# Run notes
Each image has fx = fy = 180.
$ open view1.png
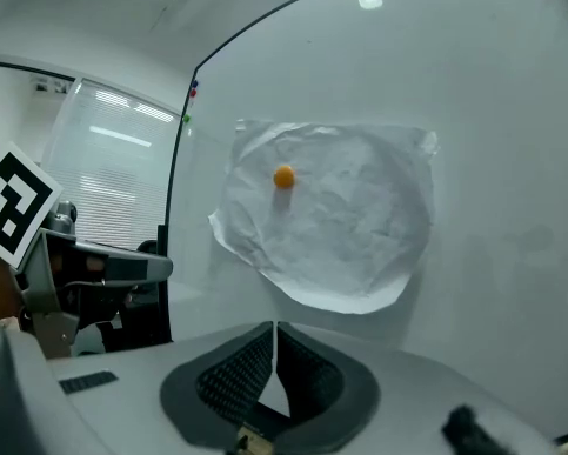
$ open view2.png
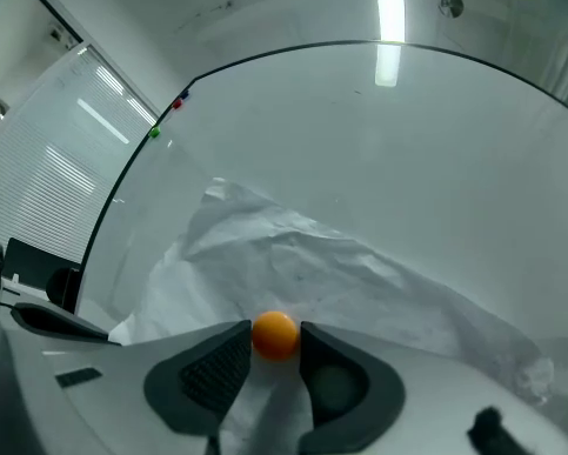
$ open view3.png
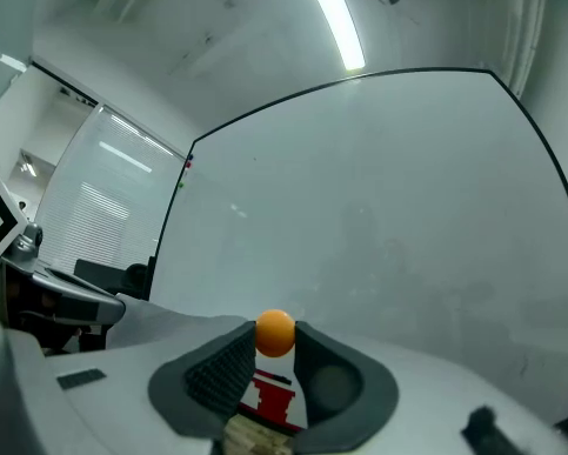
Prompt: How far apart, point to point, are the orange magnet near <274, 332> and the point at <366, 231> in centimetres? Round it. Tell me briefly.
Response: Estimated: 25 cm.

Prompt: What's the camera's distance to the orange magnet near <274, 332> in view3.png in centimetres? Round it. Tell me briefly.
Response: 10 cm, roughly.

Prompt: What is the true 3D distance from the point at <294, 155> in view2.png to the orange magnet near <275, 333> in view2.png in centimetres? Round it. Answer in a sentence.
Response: I get 15 cm.

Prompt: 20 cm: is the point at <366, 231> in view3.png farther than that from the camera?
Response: yep

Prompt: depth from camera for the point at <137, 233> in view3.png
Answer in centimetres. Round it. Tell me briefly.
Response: Estimated at 143 cm.

